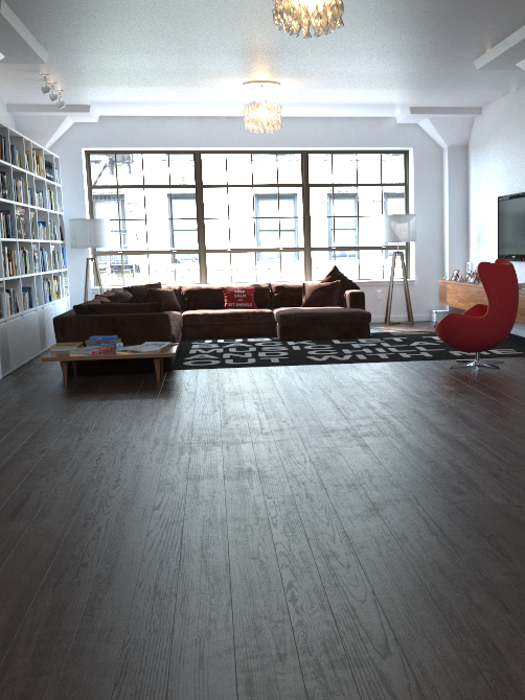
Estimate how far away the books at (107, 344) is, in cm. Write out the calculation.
Edges: (85, 346), (124, 345)
Actual size ≈ 35.4 cm
Size in pixels = √((124 − 85)² + (346 − 345)²) = 39 px
Focal length ≈ 930 px
Depth = focal length × actual size ÷ size in pixels = 930 × 35.4 ÷ 39 = 844.2 cm
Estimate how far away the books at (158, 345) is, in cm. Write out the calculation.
Edges: (143, 343), (174, 343)
Actual size ≈ 28.5 cm
Size in pixels = 174 − 143 = 31 px
Depth = focal length × actual size ÷ size in pixels = 930 × 28.5 ÷ 31 = 855.0 cm
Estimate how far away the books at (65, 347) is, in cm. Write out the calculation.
Edges: (50, 348), (84, 346)
Actual size ≈ 31.6 cm
Size in pixels = √((84 − 50)² + (348 − 346)²) = 34 px
Depth = focal length × actual size ÷ size in pixels = 930 × 31.6 ÷ 34 = 864.4 cm
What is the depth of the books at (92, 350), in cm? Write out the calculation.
Edges: (69, 350), (115, 350)
Actual size ≈ 40.8 cm
Size in pixels = 115 − 69 = 46 px
Depth = focal length × actual size ÷ size in pixels = 930 × 40.8 ÷ 46 = 824.9 cm
